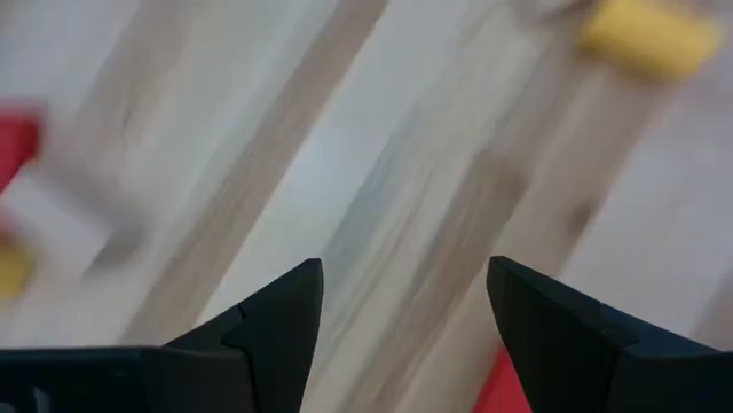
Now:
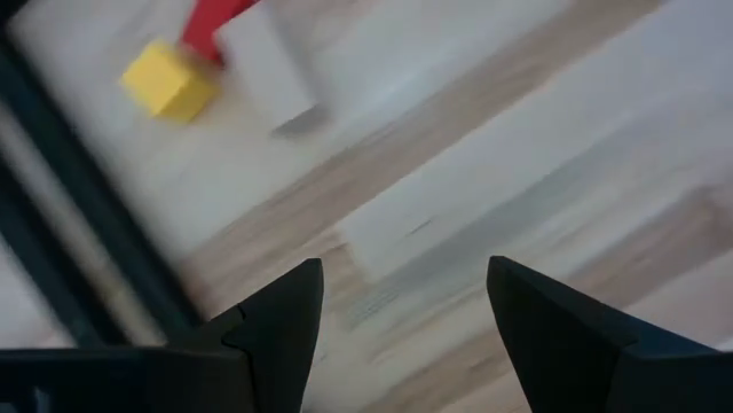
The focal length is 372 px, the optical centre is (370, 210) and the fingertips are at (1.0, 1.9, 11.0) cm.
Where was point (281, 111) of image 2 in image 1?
[84, 252]
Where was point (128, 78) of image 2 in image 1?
out of view
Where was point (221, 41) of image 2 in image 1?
[5, 213]
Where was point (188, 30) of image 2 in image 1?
out of view
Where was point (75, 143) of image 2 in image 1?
out of view
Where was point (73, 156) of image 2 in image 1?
out of view
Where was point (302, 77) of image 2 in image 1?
[92, 215]
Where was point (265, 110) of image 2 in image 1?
[69, 258]
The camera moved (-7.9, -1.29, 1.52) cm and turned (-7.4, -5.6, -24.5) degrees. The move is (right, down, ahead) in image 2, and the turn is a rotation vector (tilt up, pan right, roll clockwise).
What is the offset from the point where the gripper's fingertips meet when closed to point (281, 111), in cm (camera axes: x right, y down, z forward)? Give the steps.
Same point in image 1: (84, 252)
Lens distortion: small
Corrected for the turn = (84, 252) rotated by (7.4, 5.6, 24.5) degrees = (151, 96)
Disparity in x = 151 − 281 = -130 px
Pixels from centre = 151 − 370 = -219 px
Depth = (focal length × move right − pixels from centre × move ahead) ÷ disparity = (372 × (-7.9) − (-219) × 1.52) ÷ (-130) = (-2938.8 − (-332.88)) ÷ (-130) = -2605.92 ÷ (-130) = 20.0 cm
Right of the camera = (x − centre x) × depth ÷ focal length = (281 − 370) × 20.0 ÷ 372 = -4.8 cm
Down from the camera = (y − centre y) × depth ÷ focal length = (111 − 210) × 20.0 ÷ 372 = -5.3 cm
Offset = (right, down, depth) − fingertips = (-4.8, -5.3, 20.0) − (1.0, 1.9, 11.0) = (-5.8, -7.2, 9.0) cm
Between the fingers? no
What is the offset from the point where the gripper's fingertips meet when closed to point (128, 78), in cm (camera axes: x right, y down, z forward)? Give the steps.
Same point in image 1: out of view, so can't triangulate
Depth by eye ≈ 20.3 cm
Right of the camera = (x − centre x) × depth ÷ focal length = (128 − 370) × 20.3 ÷ 372 = -13.2 cm
Down from the camera = (y − centre y) × depth ÷ focal length = (78 − 210) × 20.3 ÷ 372 = -7.2 cm
Offset = (right, down, depth) − fingertips = (-13.2, -7.2, 20.3) − (1.0, 1.9, 11.0) = (-14.2, -9.1, 9.3) cm
Between the fingers? no
